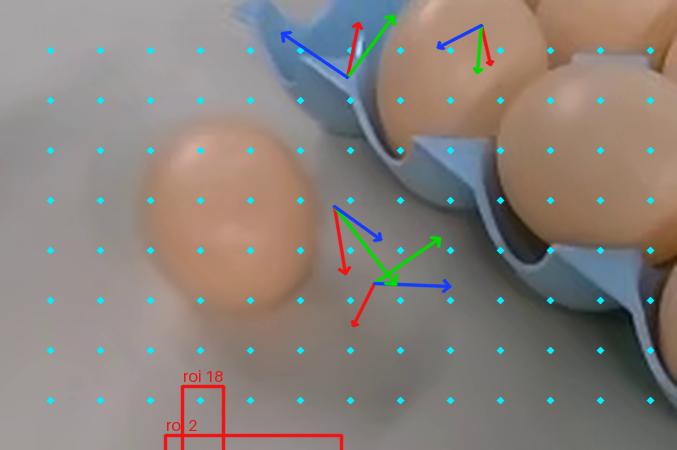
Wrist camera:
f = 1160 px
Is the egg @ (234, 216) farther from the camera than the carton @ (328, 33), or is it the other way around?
The carton.

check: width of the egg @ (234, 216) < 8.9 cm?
Yes.

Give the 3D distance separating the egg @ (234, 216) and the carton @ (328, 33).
9.3 cm.

